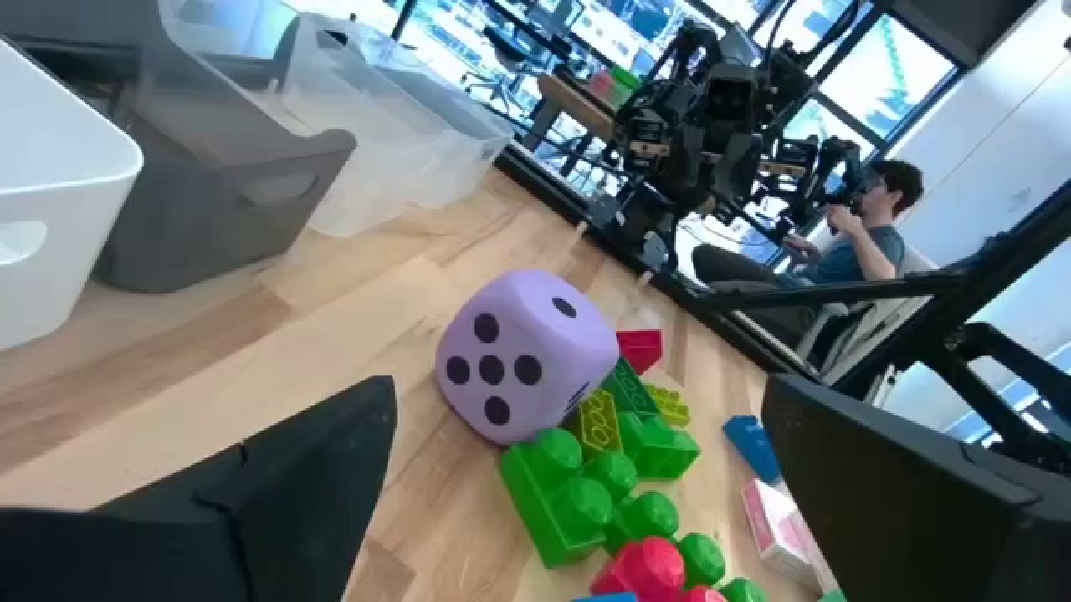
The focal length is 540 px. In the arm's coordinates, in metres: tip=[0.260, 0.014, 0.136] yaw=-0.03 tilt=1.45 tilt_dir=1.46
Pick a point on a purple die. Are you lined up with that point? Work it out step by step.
Purple die: pixel (522, 353)
Going straight down, the gripper lands: below the picture
Error right in the picture ≈ 0.033 m
Error up in the picture ≈ 0.155 m
Picture right, in the arm's axes = (cos(yaw), sin(yaw)) = (cos(-0.03), sin(-0.03)) = (1.000, -0.030)
Picture up, in the arm's axes = (-sin(yaw), cos(yaw)) = (0.030, 1.000)
Move = error right × picture right + error up × picture up = 0.033 × (1.000, -0.030) + 0.155 × (0.030, 1.000) = (0.038, 0.154) m
Target = tip + move = (0.260, 0.014) + (0.038, 0.154) = (0.298, 0.168) m
Distance to move = √(0.038² + 0.154²) = 0.159 m
Lined up (within 0.02 m)? 0.159 ≥ 0.02, so no
